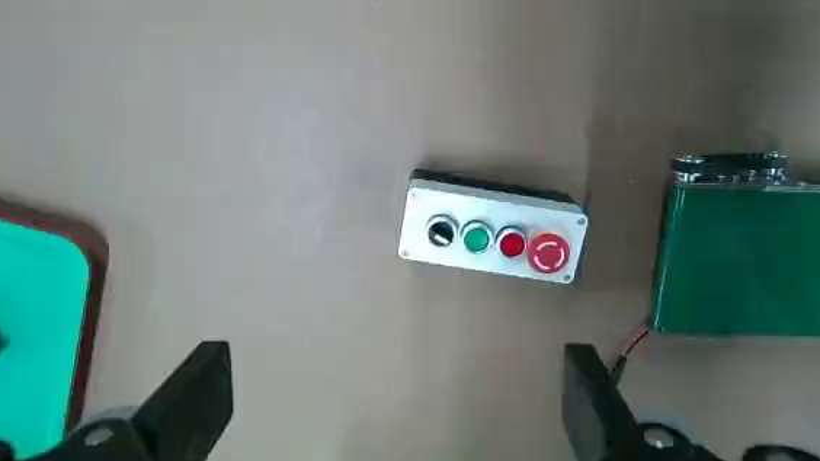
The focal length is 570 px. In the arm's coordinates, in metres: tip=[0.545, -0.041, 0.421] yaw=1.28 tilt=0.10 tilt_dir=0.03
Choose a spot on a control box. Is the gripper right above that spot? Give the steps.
Control box: at (463, 223)
Spot straight below the gripper: (416, 125)
Gap right in the image ≈ 0.043 m
Gap up in the image ≈ -0.081 m
Image right, in the arm's axes = (cos(yaw), sin(yaw)) = (cos(1.28), sin(1.28)) = (0.287, 0.958)
Image up, in the arm's axes = (-sin(yaw), cos(yaw)) = (-0.958, 0.287)
Move = gap right * image right + gap up * image up = 0.043 * (0.287, 0.958) + (-0.081) * (-0.958, 0.287) = (0.090, 0.018) m
Goal = tip + move = (0.545, -0.041) + (0.090, 0.018) = (0.635, -0.023) m
Distance to move = sqrt(0.090^2 + 0.018^2) = 0.092 m
Lined up (within 0.02 m)? 0.092 >= 0.02, so no
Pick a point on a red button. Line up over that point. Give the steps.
Red button: at (550, 252)
Spot straight below the gripper: (416, 125)
Gap right in the image ≈ 0.121 m
Gap up in the image ≈ -0.103 m
Image right, in the arm's axes = (cos(yaw), sin(yaw)) = (cos(1.28), sin(1.28)) = (0.287, 0.958)
Image up, in the arm's axes = (-sin(yaw), cos(yaw)) = (-0.958, 0.287)
Move = gap right * image right + gap up * image up = 0.121 * (0.287, 0.958) + (-0.103) * (-0.958, 0.287) = (0.133, 0.086) m
Goal = tip + move = (0.545, -0.041) + (0.133, 0.086) = (0.678, 0.045) m
Distance to move = sqrt(0.133^2 + 0.086^2) = 0.158 m
Lined up to begin with (within 0.02 m)? 0.158 >= 0.02, so no
